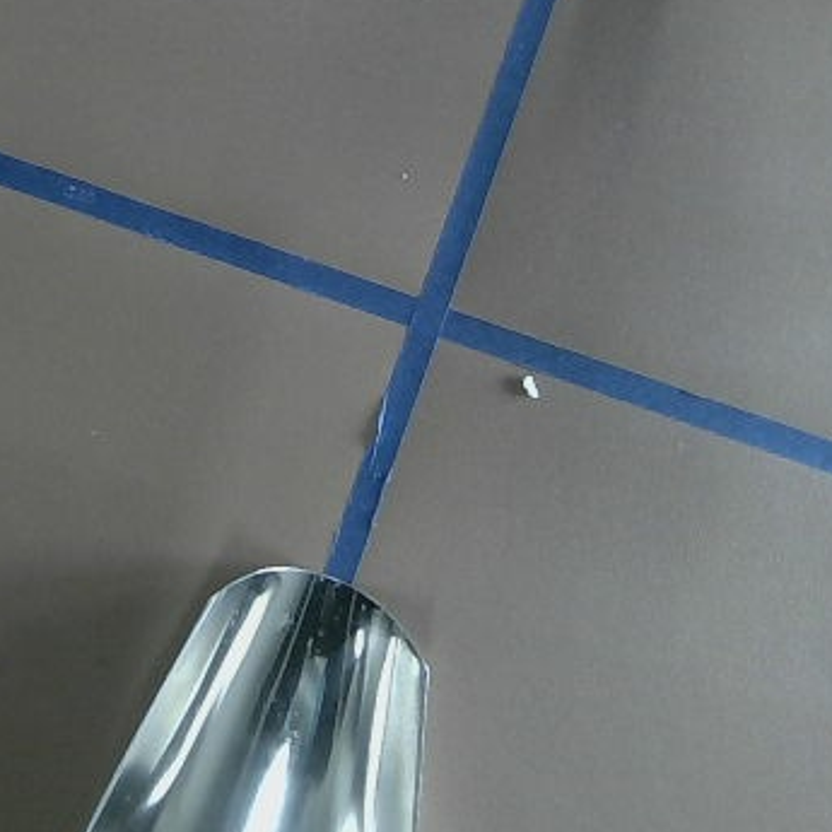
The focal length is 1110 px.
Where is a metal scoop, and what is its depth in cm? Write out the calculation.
Position in the image: (261, 801)
Edge pixels: (131, 745), (417, 766)
Size in pixels = √((417 − 131)² + (766 − 745)²) = 287 px
Real size ≈ 8.7 cm
Distance from the camera = focal length × real size / size in pixels = 1110 × 8.7 / 287 = 33.6 cm
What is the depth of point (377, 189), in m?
0.36
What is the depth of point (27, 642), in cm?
35.4
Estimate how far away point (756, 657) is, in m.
0.36
